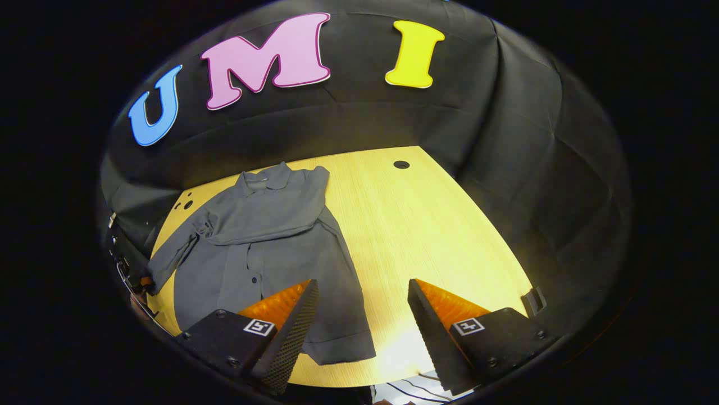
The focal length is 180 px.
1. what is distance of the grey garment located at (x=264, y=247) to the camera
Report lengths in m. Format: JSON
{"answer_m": 0.356}
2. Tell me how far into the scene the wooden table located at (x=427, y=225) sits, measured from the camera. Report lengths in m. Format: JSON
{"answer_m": 0.393}
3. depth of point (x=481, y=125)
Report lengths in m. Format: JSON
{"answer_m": 0.554}
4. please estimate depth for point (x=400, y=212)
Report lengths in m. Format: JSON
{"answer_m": 0.428}
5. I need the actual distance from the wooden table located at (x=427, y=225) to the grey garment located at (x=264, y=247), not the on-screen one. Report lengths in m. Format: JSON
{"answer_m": 0.376}
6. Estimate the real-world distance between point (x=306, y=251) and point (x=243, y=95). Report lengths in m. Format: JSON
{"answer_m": 0.501}
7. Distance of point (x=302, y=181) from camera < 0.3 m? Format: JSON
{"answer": false}
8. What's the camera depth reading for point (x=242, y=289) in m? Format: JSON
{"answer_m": 0.271}
